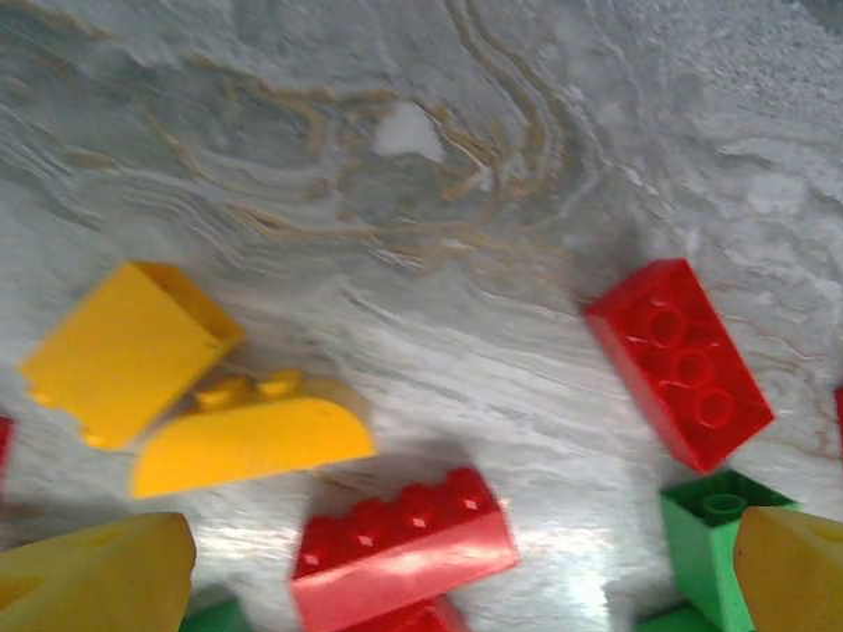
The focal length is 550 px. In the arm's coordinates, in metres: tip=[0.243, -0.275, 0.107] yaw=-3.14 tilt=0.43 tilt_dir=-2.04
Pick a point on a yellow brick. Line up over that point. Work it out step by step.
Yellow brick: at (147, 334)
Where the gripper would land: (406, 423)
Gap right in the picture ≈ -0.068 m
Gap up in the picture ≈ 0.033 m
Picture right, in the arm's axes = (cos(yaw), sin(yaw)) = (cos(-3.14), sin(-3.14)) = (-1.000, -0.002)
Picture up, in the arm's axes = (-sin(yaw), cos(yaw)) = (0.002, -1.000)
Move = gap right × picture right + gap up × picture up = -0.068 × (-1.000, -0.002) + 0.033 × (0.002, -1.000) = (0.068, -0.033) m
Target = tip + move = (0.243, -0.275) + (0.068, -0.033) = (0.311, -0.308) m
Length of the move = √(0.068² + (-0.033)²) = 0.076 m
Lined up to begin with (within 0.02 m)? 0.076 ≥ 0.02, so no
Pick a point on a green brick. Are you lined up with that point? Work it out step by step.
Green brick: at (705, 508)
Where the gripper would land: (406, 423)
Gap right in the picture ≈ 0.101 m
Gap up in the picture ≈ -0.030 m
Picture right, in the arm's axes = (cos(yaw), sin(yaw)) = (cos(-3.14), sin(-3.14)) = (-1.000, -0.002)
Picture up, in the arm's axes = (-sin(yaw), cos(yaw)) = (0.002, -1.000)
Move = gap right × picture right + gap up × picture up = 0.101 × (-1.000, -0.002) + (-0.030) × (0.002, -1.000) = (-0.101, 0.030) m
Target = tip + move = (0.243, -0.275) + (-0.101, 0.030) = (0.142, -0.245) m
Length of the move = √((-0.101)² + 0.030²) = 0.105 m
Lined up (within 0.02 m)? 0.105 ≥ 0.02, so no
